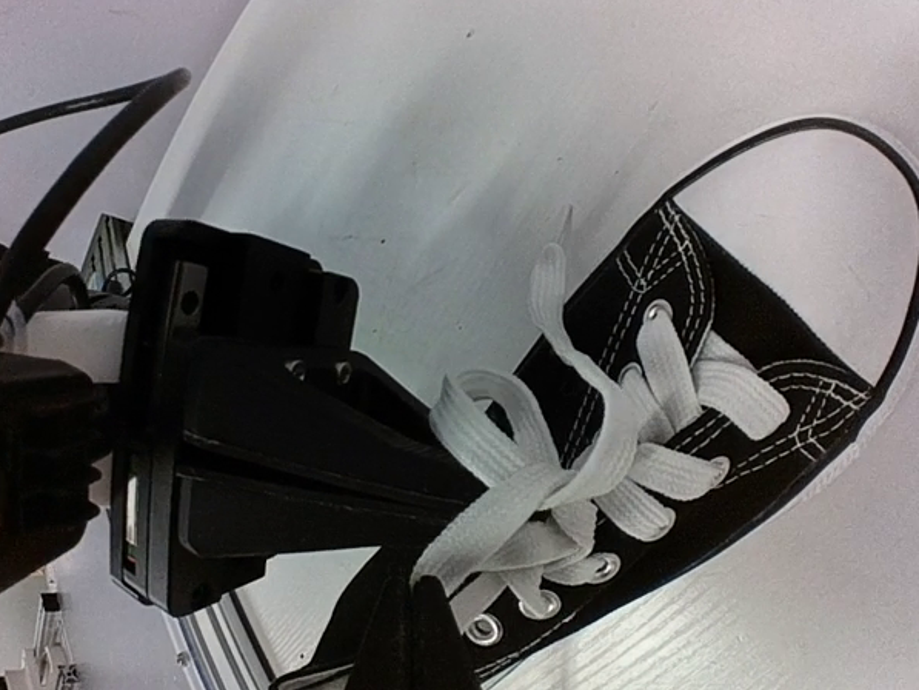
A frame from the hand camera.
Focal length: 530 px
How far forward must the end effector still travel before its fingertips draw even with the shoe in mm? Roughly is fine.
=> 24 millimetres
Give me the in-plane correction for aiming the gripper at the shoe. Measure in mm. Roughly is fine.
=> right 64 millimetres, up 36 millimetres
